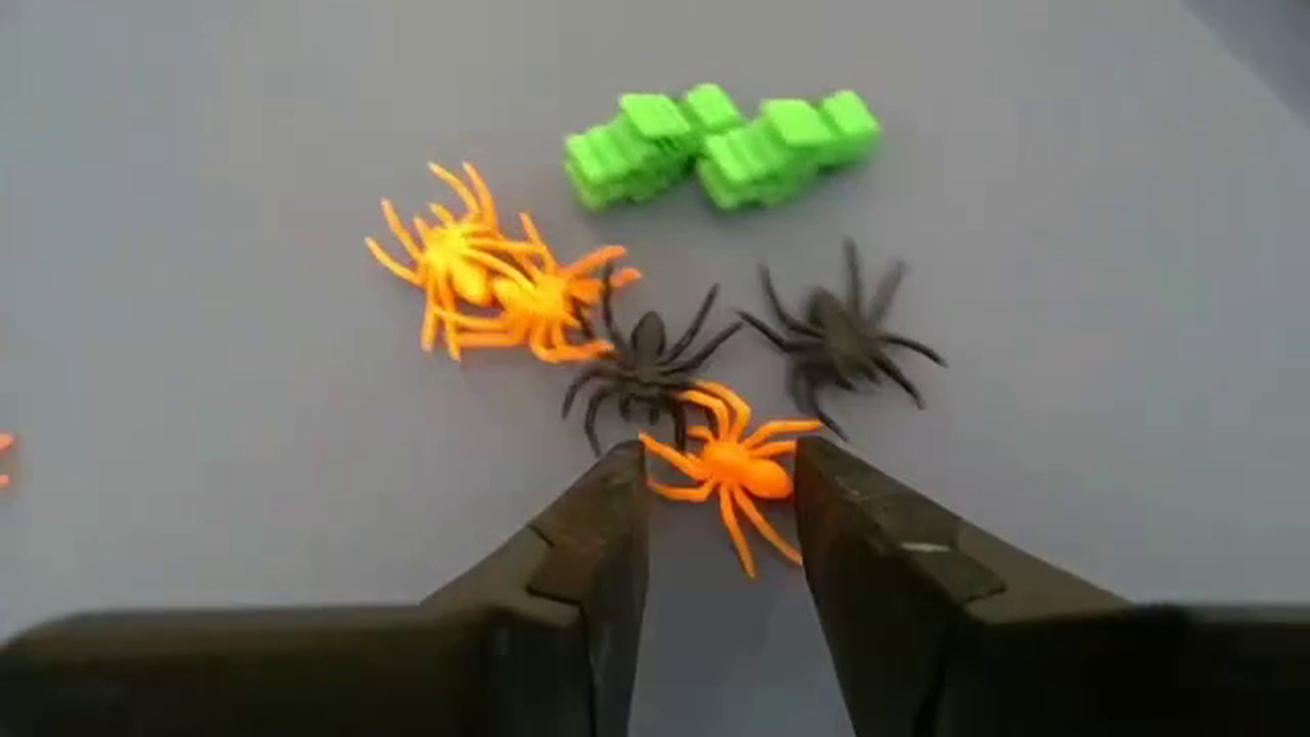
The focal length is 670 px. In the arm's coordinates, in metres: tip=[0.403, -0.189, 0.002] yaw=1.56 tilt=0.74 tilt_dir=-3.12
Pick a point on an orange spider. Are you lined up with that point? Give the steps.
Orange spider: at (721, 461)
Going straight down, the gripper lands at: (716, 480)
Error right in the image ≈ 0.001 m
Error up in the image ≈ 0.003 m
Image right, in the arm's axes = (cos(yaw), sin(yaw)) = (cos(1.56), sin(1.56)) = (0.011, 1.000)
Image up, in the arm's axes = (-sin(yaw), cos(yaw)) = (-1.000, 0.011)
Move = error right × image right + error up × image up = 0.001 × (0.011, 1.000) + 0.003 × (-1.000, 0.011) = (-0.003, 0.001) m
Target = tip + move = (0.403, -0.189) + (-0.003, 0.001) = (0.400, -0.188) m
Length of the move = √((-0.003)² + 0.001²) = 0.003 m
Lined up (within 0.02 m)? 0.003 < 0.02, so yes
